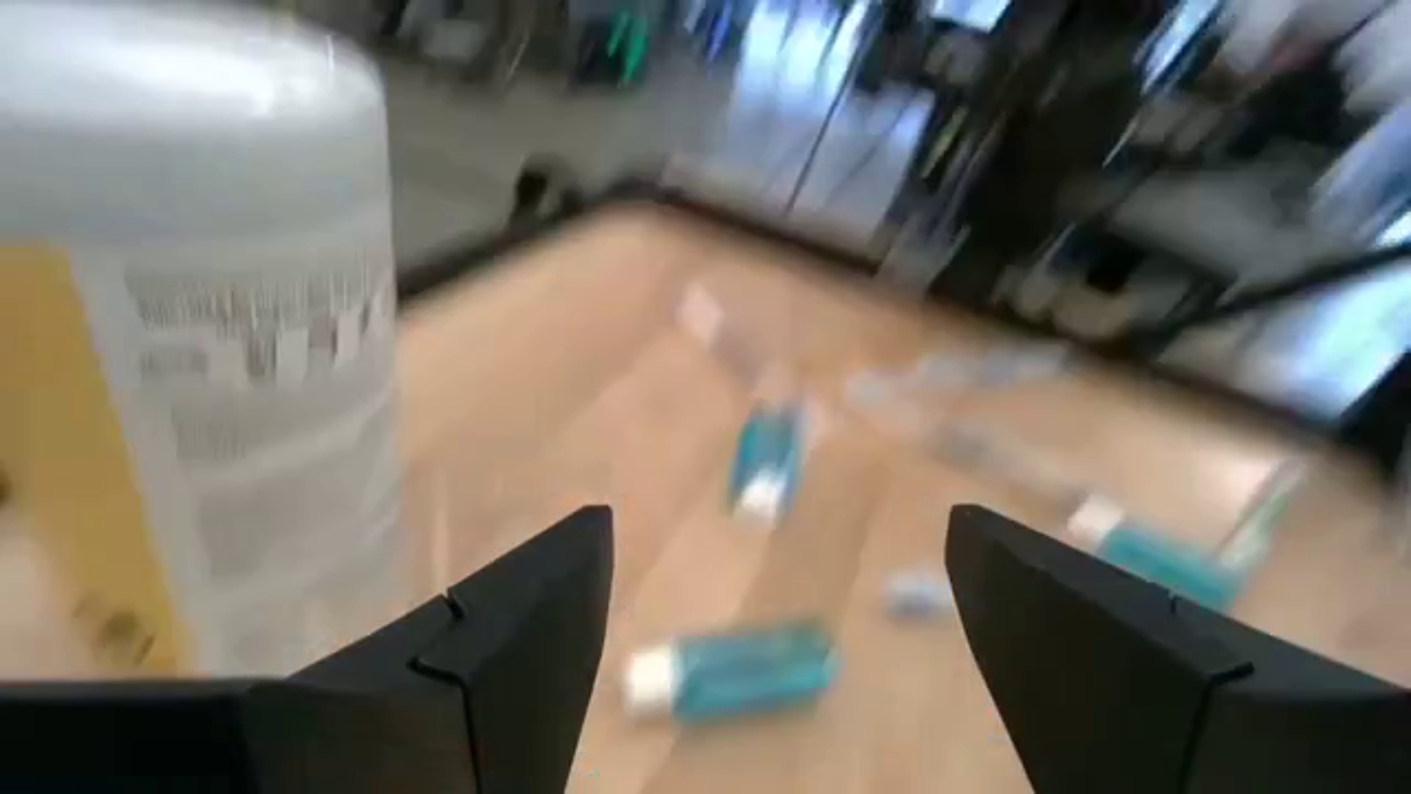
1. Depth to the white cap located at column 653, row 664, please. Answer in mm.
Around 284 millimeters.
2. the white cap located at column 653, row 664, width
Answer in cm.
Around 2.2 centimeters.
